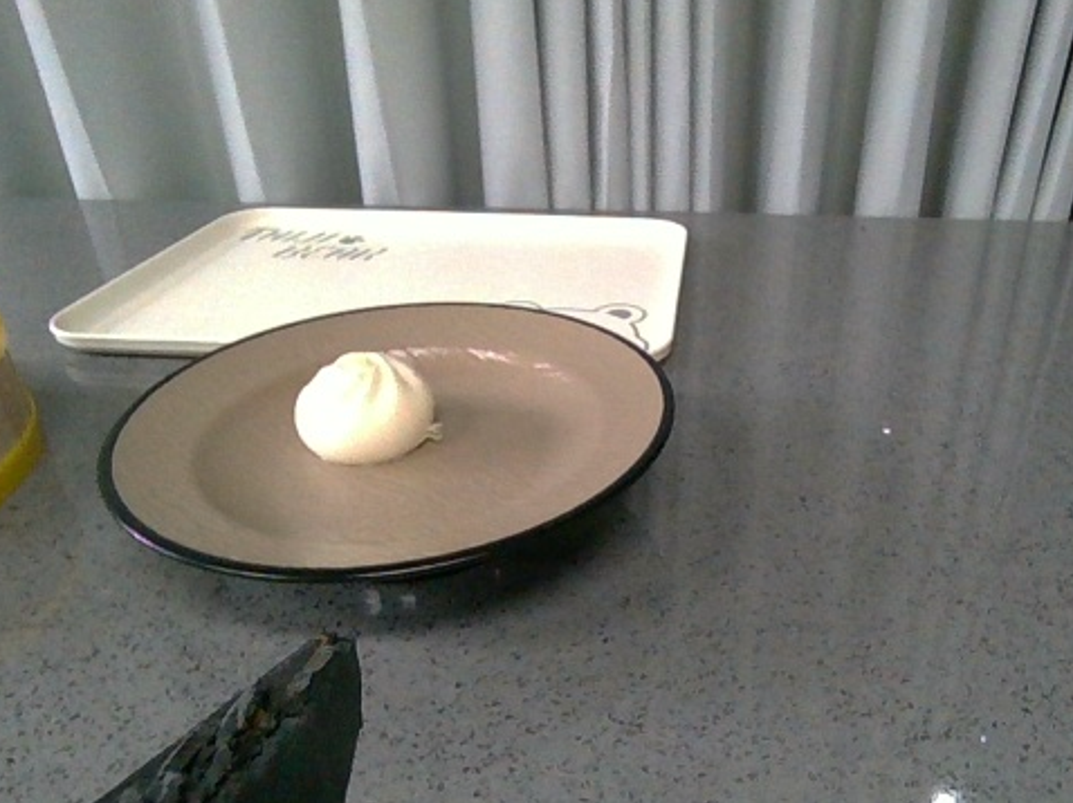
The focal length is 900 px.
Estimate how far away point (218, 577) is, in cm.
35.2
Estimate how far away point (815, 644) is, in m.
0.32
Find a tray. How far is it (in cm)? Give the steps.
Position in the image: (259, 270)
Endpoints: (111, 281), (679, 284)
Apparent size = √((679 − 111)² + (284 − 281)²) = 568 px
True size ≈ 38.4 cm
Depth = focal length × true size ÷ apparent size = 900 × 38.4 ÷ 568 = 60.8 cm
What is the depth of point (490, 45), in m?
0.73
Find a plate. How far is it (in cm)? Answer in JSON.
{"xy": [553, 409], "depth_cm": 41.2}
